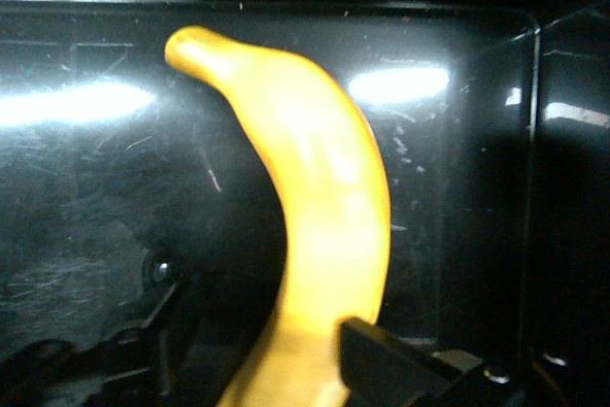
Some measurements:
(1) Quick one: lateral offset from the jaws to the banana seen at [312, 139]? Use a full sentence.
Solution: The off-center distance of the banana seen at [312, 139] from the gripper centerline is 1.4 cm right.
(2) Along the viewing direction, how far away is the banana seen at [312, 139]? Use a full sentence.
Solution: The banana seen at [312, 139] has a depth from the camera of 11.6 cm.
